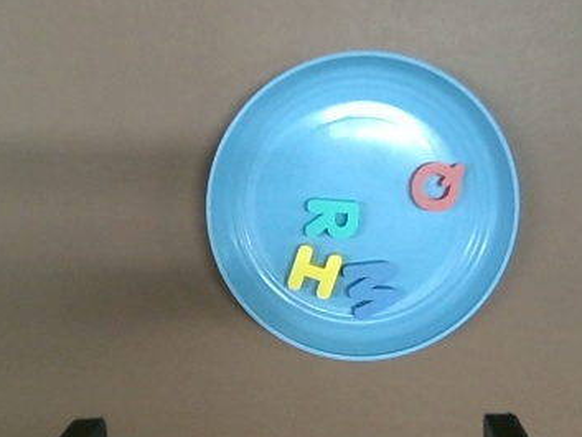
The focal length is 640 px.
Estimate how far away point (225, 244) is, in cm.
40.6
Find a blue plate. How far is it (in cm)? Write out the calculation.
Location: (363, 188)
Endpoints: (206, 206), (518, 206)
Span in the image = 518 − 206 = 312 px
Physical span ≈ 19.8 cm
Distance from the camera = focal length × physical span ÷ span in the image = 640 × 19.8 ÷ 312 = 40.6 cm
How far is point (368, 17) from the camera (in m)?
0.409
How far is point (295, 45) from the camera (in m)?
0.409
